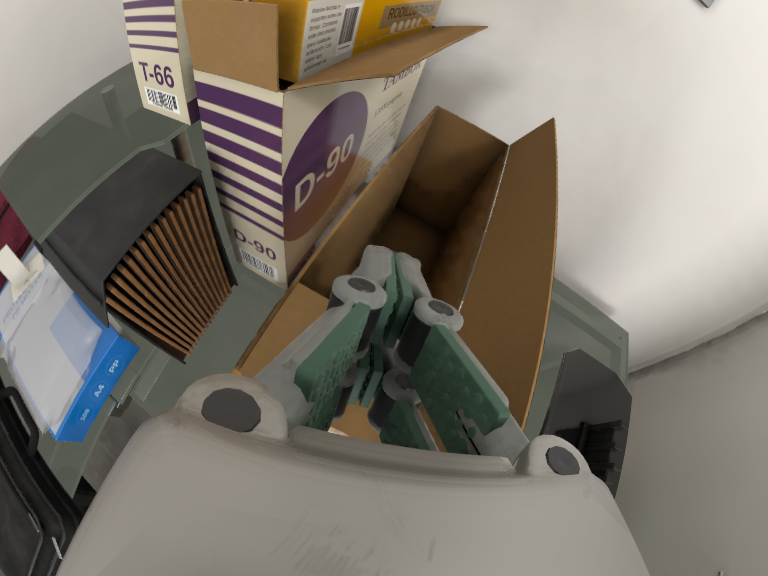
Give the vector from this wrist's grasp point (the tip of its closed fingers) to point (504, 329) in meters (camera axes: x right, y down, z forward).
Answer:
(0.073, 0.012, 0.037)

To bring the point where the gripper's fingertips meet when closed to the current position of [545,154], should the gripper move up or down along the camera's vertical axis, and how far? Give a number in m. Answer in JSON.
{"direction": "up", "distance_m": 0.146}

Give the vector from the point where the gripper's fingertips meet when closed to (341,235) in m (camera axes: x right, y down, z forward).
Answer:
(-0.033, -0.056, 0.124)

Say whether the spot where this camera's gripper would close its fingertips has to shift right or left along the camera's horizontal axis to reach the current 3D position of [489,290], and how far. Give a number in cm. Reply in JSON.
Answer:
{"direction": "right", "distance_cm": 7.6}

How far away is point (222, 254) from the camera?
37.1 cm

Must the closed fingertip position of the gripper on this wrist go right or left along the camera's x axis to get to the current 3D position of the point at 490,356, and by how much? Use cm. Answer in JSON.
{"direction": "right", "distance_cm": 6.3}

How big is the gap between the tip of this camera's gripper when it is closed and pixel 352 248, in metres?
0.225

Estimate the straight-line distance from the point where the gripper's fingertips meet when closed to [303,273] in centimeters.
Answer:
9.3

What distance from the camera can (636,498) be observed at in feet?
1.738

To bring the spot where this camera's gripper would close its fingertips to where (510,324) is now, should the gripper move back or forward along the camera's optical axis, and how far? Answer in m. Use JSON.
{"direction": "forward", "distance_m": 0.035}

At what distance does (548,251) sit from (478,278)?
62 mm

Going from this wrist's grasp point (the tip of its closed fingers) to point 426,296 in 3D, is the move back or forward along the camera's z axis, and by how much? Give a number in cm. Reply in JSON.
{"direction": "back", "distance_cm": 3.1}

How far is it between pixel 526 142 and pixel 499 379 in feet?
0.993

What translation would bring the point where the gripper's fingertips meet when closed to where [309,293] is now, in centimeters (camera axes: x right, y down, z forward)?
(-4.5, -0.8, 6.6)

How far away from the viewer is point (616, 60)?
0.294 meters

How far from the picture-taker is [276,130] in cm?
21.2

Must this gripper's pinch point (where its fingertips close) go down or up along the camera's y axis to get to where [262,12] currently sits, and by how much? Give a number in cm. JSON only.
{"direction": "up", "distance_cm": 18.1}

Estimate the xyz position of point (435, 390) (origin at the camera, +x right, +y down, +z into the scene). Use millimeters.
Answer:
(13, 26, 74)

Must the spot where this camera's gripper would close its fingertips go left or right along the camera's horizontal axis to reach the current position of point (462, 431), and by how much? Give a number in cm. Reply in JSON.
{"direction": "right", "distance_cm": 2.1}

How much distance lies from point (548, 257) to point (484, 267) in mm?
61
